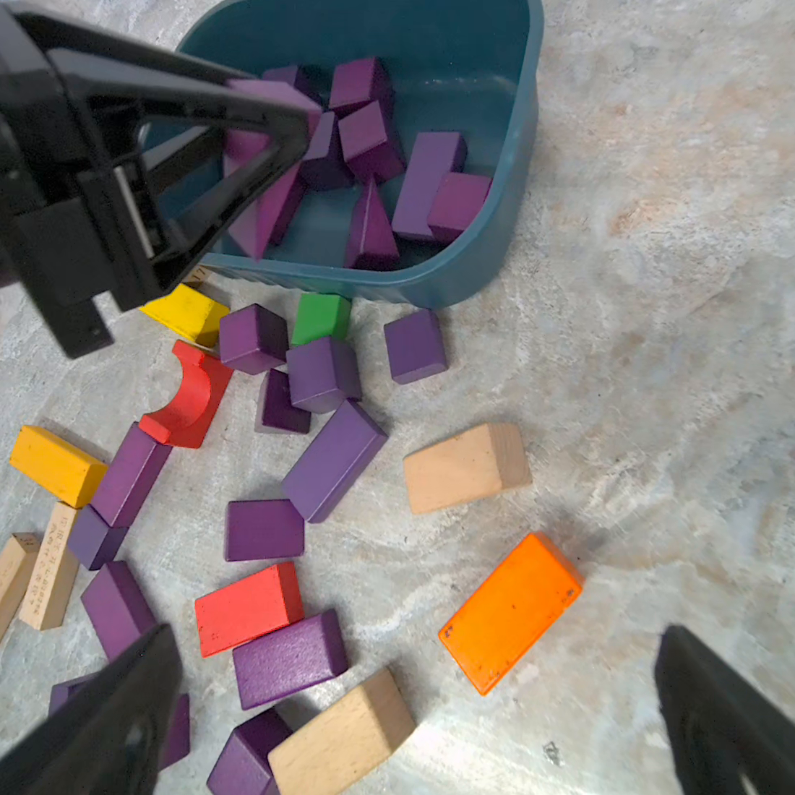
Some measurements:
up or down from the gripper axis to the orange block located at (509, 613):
down
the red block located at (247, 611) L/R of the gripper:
left
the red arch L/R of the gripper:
left
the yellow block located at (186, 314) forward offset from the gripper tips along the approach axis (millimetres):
255
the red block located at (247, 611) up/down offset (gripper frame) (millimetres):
146 down
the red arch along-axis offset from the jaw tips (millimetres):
223
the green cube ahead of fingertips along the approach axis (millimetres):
216
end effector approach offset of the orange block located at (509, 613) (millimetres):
85
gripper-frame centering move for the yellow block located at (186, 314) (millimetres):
170 to the left, 28 down
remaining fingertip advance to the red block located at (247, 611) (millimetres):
127
